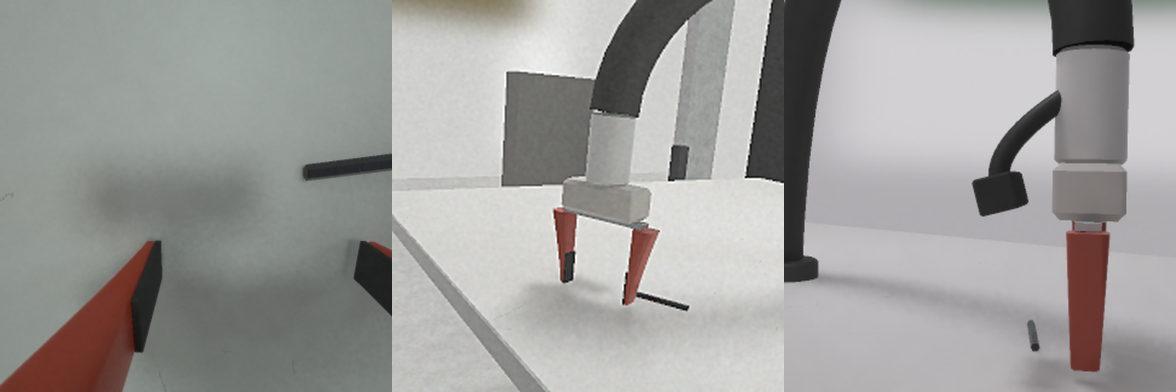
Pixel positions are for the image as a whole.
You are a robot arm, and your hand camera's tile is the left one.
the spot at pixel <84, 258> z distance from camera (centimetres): 11
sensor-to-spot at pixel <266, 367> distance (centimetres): 13
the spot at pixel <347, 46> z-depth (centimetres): 9
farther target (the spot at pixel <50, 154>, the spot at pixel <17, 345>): spot at pixel <17, 345>
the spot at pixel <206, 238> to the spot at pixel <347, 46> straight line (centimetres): 9
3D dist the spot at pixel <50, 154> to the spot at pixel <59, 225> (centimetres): 3
